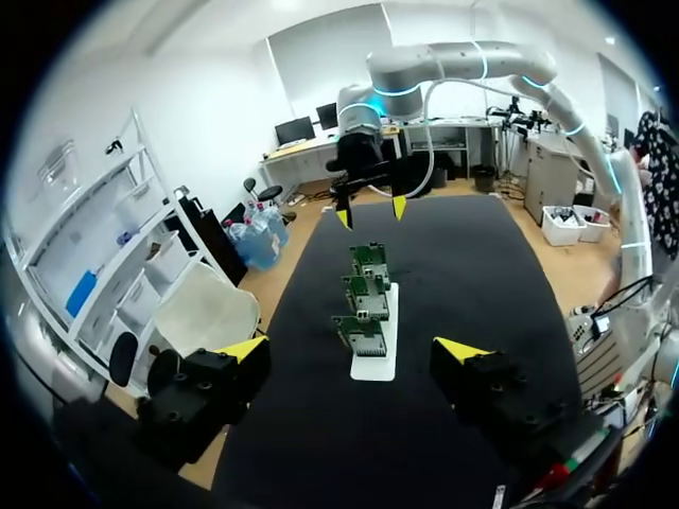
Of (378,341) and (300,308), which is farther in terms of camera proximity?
(300,308)

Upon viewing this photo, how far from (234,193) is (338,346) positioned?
8.159 feet

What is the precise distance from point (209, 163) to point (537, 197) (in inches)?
129.15

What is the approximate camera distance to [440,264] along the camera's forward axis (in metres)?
0.519

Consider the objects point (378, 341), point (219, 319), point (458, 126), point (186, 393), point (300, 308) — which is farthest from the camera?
point (458, 126)

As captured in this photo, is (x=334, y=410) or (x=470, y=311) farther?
(x=470, y=311)

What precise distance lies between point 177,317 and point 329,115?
2791 mm

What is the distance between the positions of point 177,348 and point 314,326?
967 millimetres

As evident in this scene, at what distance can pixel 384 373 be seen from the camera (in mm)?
355

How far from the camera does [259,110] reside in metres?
2.462

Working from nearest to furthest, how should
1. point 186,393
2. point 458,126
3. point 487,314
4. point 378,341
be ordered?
1. point 186,393
2. point 378,341
3. point 487,314
4. point 458,126

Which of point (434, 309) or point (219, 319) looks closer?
point (434, 309)

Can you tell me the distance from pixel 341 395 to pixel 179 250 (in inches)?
55.21

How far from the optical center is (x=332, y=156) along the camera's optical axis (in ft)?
10.066

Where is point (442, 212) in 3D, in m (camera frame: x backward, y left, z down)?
(-0.682, -0.308, -0.154)

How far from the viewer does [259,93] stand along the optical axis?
2378 mm

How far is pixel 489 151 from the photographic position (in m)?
2.137

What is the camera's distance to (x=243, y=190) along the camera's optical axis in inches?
95.34

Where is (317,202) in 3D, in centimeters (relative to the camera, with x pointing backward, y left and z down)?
(-286.4, 42.1, -75.7)

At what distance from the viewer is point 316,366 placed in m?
0.400

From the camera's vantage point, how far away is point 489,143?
208.6cm

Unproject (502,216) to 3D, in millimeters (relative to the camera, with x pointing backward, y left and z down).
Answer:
(-590, -493, -137)

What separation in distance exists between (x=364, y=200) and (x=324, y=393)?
2.363 m
